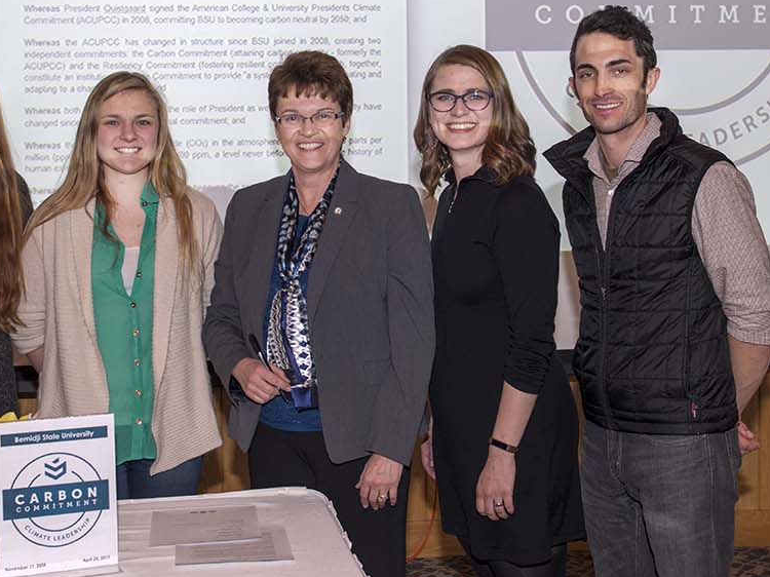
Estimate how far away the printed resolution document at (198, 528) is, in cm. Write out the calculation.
Edges: (149, 529), (258, 522)
Physical size ≈ 16.9 cm
Size in pixels = sqrt((258 - 149)^2 + (529 - 522)^2) = 109 px
Focal length ≈ 1130 px
Distance = focal length * physical size / size in pixels = 1130 * 16.9 / 109 = 175.2 cm
